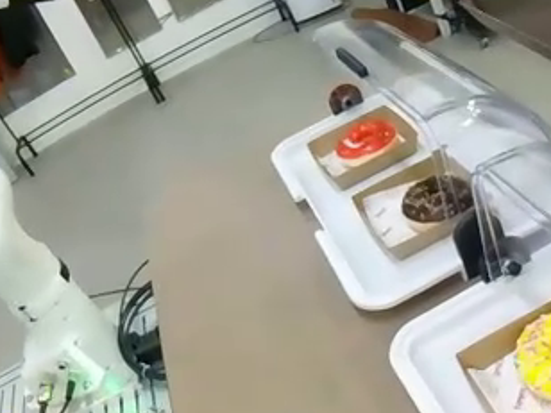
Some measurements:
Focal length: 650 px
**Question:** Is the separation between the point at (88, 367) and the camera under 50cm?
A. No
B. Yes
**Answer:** A

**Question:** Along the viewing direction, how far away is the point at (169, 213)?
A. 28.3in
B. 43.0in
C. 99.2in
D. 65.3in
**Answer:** B

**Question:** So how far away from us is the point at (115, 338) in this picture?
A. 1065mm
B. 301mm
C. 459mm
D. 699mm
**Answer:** A

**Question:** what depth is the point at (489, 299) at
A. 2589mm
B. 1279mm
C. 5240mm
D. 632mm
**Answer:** D

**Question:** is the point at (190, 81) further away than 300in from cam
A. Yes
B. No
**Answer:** B

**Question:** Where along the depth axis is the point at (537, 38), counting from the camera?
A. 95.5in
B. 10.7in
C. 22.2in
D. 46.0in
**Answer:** C

